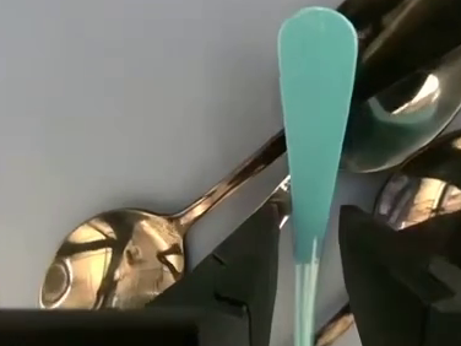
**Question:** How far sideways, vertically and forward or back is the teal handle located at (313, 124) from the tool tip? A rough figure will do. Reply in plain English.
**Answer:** About 0 cm left, 3 cm up and 1 cm back.

